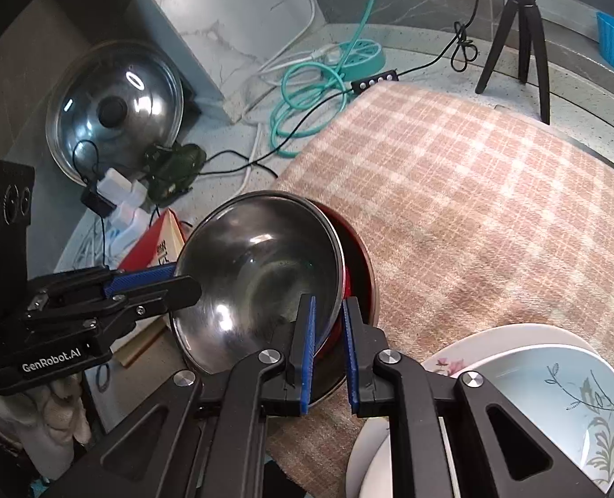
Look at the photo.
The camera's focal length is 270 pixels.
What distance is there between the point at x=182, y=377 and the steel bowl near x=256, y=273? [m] 0.121
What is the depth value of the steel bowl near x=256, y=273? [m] 0.186
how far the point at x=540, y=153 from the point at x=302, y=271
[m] 0.261
